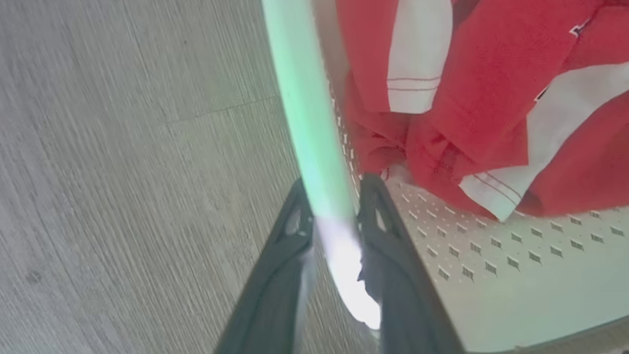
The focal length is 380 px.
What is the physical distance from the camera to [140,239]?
28.7 cm

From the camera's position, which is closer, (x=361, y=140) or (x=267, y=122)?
(x=361, y=140)

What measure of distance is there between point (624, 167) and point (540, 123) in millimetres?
61

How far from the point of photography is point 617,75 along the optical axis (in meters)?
0.16

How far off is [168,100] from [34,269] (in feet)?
0.52

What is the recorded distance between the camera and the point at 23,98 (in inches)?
9.75

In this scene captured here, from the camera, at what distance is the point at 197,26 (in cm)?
23.8

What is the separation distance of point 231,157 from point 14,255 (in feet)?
0.55

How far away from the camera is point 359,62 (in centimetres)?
18.2

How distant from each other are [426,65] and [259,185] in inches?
6.02

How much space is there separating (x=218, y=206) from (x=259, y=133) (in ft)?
0.20

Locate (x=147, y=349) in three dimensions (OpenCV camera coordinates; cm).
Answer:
(-13.0, 13.4, 32.0)

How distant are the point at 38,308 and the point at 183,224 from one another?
126 millimetres

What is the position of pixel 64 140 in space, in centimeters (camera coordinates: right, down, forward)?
(-16.4, -2.4, 25.9)

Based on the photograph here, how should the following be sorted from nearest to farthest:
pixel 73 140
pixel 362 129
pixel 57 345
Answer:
pixel 362 129 < pixel 73 140 < pixel 57 345

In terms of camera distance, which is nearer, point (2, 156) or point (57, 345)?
point (2, 156)

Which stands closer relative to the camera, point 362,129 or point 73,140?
point 362,129

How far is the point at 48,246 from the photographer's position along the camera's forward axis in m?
0.28

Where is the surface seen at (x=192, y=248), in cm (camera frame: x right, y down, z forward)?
(-8.9, 5.1, 29.3)

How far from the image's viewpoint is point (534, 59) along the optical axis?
0.530 feet

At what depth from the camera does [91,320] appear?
0.31m

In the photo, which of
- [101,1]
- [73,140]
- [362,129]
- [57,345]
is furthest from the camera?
[57,345]

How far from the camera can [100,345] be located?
31.6 centimetres
